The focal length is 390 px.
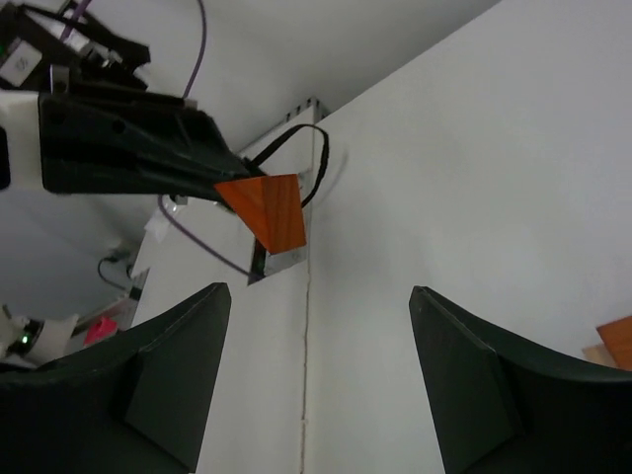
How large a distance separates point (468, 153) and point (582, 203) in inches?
6.21

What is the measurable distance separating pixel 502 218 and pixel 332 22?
21.49 inches

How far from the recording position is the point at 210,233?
0.832 metres

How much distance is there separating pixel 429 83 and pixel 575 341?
45.3cm

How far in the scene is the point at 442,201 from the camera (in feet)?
1.575

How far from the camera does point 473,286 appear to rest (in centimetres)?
39.8

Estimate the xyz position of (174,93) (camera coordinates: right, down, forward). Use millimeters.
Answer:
(-329, -328, 853)

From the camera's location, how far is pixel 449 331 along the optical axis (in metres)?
0.105

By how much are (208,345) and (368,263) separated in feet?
1.290

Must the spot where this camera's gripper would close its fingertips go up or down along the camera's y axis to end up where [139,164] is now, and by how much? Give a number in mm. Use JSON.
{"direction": "up", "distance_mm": 69}

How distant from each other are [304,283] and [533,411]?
1.643ft

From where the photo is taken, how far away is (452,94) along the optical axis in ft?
1.868

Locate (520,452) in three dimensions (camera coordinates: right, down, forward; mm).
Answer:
(35, 37, 68)

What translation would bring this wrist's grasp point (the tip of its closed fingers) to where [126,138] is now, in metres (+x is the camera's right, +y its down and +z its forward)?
(-0.112, -0.082, 0.077)

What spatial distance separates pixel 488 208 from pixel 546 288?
116 mm

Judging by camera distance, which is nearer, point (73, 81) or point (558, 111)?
point (73, 81)

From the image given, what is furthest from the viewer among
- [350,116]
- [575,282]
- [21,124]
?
[350,116]

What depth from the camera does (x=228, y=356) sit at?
58.5 cm

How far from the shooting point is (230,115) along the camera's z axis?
91.4 cm

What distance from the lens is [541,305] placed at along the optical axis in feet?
1.137

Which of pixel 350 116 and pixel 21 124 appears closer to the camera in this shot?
pixel 21 124

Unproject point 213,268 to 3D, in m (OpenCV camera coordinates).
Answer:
(-0.211, 0.051, 0.749)

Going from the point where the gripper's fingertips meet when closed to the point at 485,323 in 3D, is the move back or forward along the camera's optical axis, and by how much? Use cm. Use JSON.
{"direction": "back", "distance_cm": 4.5}

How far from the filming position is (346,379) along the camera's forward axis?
44.0 centimetres

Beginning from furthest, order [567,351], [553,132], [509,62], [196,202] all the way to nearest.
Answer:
[196,202] > [509,62] > [553,132] > [567,351]

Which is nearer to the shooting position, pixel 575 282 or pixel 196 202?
pixel 575 282

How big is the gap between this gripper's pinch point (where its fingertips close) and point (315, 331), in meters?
0.371
